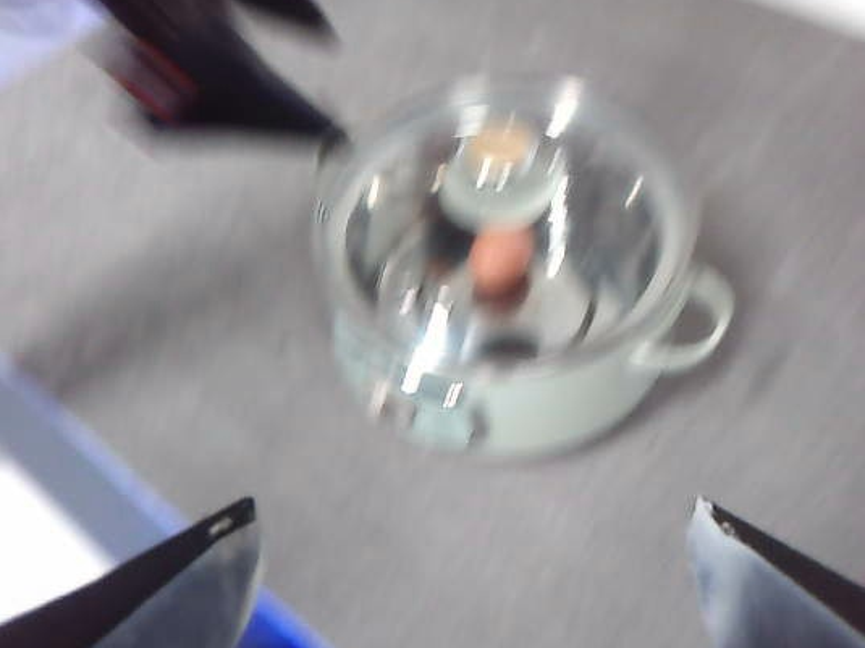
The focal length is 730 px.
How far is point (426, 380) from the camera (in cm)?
41.9
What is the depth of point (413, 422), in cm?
45.5
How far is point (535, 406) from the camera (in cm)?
43.0
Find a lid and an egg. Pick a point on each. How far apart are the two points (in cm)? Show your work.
Lid: pixel (458, 256), depth ≈ 57.7 cm
Egg: pixel (502, 252), depth ≈ 50.9 cm
Difference across the image ≈ 3.3 cm
Depth difference = 57.7 - 50.9 = 6.8 cm
Distance = √(difference across the image² + depth difference²) = √(3.3² + 6.8²) = 7.6 cm
